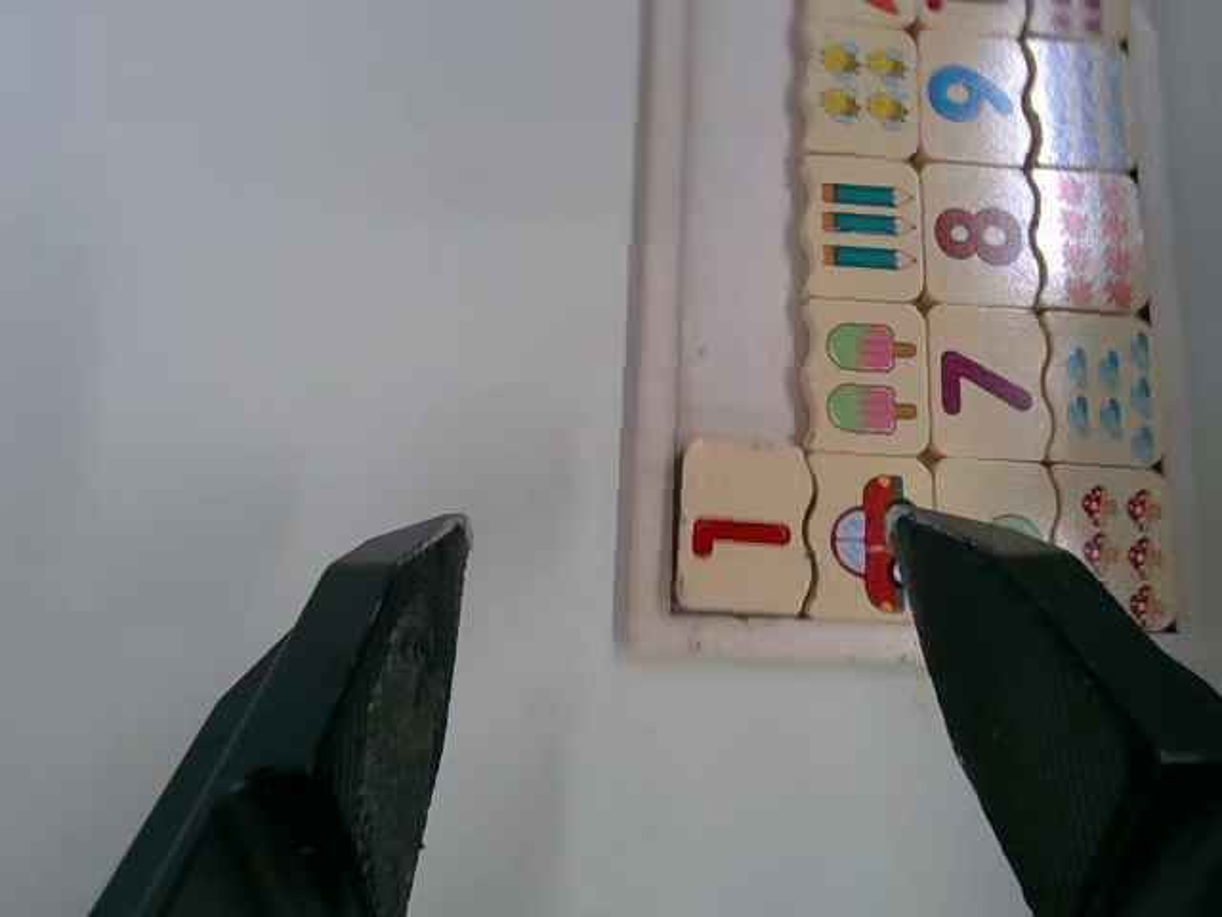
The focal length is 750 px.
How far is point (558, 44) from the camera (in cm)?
18.2
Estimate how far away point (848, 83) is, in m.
0.180
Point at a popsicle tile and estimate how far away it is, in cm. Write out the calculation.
Pixel: (745, 495)
Edge pixels: (741, 614), (751, 446)
Size in pixels = √((751 - 741)² + (614 - 446)²) = 168 px
Real size ≈ 3.6 cm
Distance from the camera = focal length × real size / size in pixels = 750 × 3.6 / 168 = 16.1 cm
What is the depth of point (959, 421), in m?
0.166
